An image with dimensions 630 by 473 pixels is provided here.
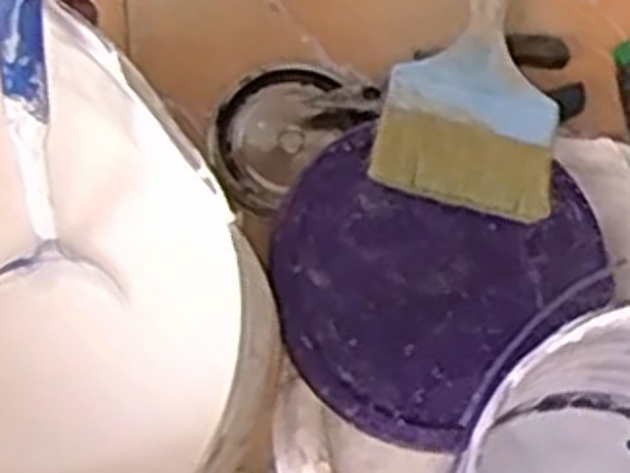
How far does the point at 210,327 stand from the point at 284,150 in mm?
149

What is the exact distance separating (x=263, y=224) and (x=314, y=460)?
13.8cm

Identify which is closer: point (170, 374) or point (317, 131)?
point (170, 374)

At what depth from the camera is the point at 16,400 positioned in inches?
23.70

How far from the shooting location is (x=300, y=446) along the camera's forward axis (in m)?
0.631

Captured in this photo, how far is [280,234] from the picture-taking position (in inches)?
25.37

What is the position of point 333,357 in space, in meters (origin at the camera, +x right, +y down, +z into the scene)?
(0.010, 0.064, 0.639)

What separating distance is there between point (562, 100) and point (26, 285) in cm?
32.1

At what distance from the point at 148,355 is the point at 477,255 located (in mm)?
191

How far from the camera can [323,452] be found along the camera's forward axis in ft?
2.069

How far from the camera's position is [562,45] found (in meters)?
0.712

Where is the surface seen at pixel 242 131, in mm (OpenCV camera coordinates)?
(-43, -61, 693)

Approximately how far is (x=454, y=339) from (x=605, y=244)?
110 mm

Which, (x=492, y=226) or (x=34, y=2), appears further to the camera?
(x=492, y=226)

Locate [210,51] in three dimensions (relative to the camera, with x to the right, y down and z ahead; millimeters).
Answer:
(-63, -112, 712)

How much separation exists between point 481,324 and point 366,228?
3.19 inches

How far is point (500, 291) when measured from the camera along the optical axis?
2.167 ft

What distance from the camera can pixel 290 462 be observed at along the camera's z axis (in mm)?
631

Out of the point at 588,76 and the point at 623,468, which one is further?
the point at 588,76

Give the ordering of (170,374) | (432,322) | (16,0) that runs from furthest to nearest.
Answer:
(432,322) > (170,374) > (16,0)

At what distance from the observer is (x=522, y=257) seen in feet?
2.180

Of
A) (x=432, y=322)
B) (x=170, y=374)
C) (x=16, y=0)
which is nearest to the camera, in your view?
(x=16, y=0)

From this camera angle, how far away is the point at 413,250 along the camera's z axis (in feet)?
2.162
